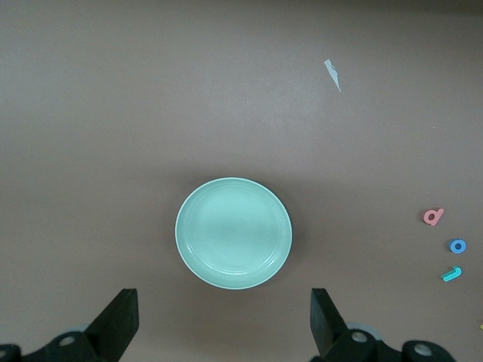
my fingertips and the green plate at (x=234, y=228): how far apart?
13.7 inches
